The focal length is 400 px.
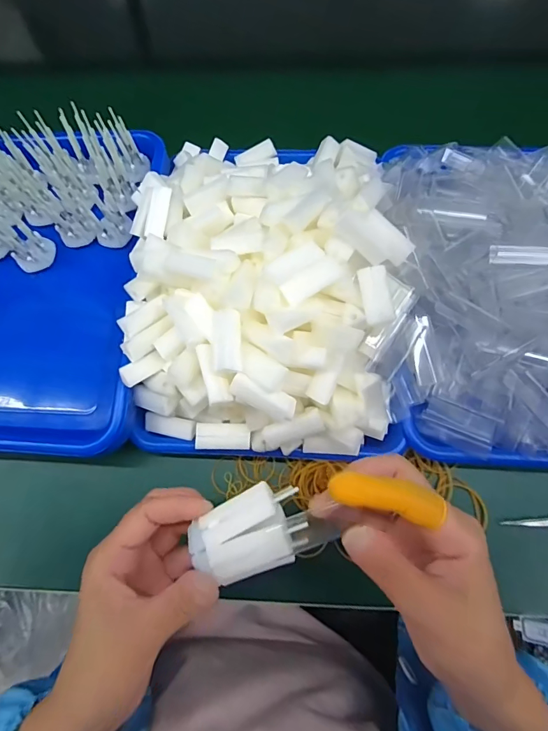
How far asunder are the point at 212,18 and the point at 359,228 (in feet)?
4.650

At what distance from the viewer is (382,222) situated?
11.76 inches

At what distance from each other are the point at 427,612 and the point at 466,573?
29 millimetres

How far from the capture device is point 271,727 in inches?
10.99

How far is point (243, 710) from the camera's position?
0.959 feet

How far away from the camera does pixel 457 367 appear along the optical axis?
1.146ft

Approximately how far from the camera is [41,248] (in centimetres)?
37.2

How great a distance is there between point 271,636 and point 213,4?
1.634 metres

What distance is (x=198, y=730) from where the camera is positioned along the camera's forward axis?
0.884 ft

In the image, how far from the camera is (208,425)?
0.342 meters

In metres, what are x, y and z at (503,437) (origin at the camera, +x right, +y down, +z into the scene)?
(0.187, 0.055, 0.351)

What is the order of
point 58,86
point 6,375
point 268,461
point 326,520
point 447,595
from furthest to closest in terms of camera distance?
point 58,86, point 6,375, point 268,461, point 326,520, point 447,595

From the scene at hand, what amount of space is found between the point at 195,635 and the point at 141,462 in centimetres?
17.4

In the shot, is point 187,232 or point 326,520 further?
point 187,232

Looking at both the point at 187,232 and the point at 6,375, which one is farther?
the point at 6,375

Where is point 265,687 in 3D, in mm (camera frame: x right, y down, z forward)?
(-8, 232, 324)

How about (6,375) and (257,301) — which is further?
(6,375)

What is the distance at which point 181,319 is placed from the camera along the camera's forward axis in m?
0.303

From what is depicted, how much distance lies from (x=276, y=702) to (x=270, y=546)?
0.147 metres

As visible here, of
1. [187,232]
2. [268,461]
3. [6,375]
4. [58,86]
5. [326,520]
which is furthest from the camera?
[58,86]

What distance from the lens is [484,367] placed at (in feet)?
1.103

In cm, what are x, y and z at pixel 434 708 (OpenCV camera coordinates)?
(10.4, 22.3, 30.2)

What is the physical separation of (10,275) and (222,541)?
1.141ft
